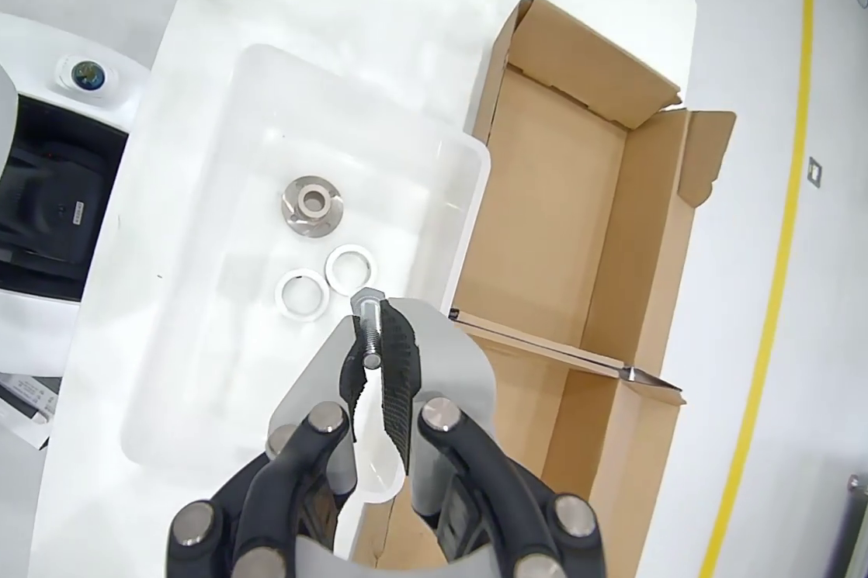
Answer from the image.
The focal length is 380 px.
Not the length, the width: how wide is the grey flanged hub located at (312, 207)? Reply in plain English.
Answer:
Best guess: 5.5 cm.
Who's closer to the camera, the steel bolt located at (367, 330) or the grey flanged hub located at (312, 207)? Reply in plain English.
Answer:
Should be the steel bolt.
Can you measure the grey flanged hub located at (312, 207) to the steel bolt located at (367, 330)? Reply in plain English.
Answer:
Best guess: 25.4 cm.
